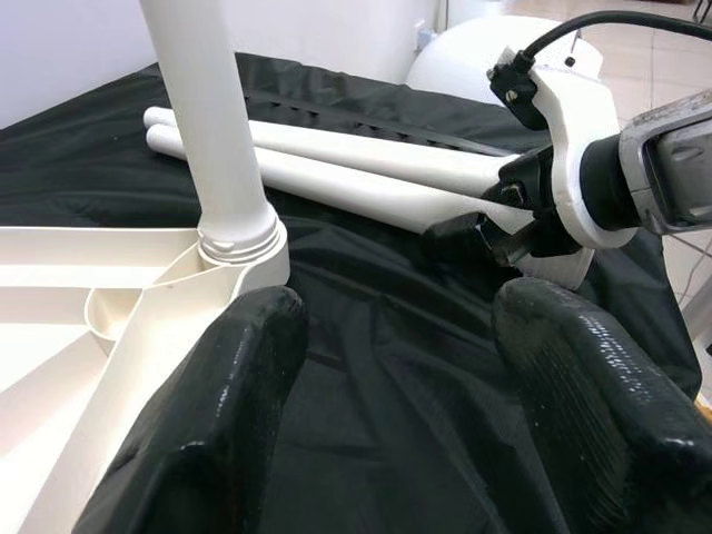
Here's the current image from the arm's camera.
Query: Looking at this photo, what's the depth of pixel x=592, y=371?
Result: Roughly 2.6 inches from the viewpoint.
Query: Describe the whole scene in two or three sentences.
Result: A black cloth covers the work surface, with a cream-white ribbed frame on the left that has a white tube standing in its corner. Two more white tubes lie side by side toward the back, and a second robot arm with a black gripper and cable comes in from the right. Two dark gripper fingers fill the lower foreground, and a tiled floor is visible in the background.
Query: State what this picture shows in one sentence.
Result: A wrist camera view shows black gripper fingers near a white plastic frame with an upright tube, while another robot arm reaches toward loose white tubes on a black cloth.
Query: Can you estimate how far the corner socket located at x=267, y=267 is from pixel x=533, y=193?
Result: Roughly 5.8 inches.
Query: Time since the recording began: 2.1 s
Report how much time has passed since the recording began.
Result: 2.1 s have passed since the recording began.
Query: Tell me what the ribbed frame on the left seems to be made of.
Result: It seems to be made of cream-white molded plastic.
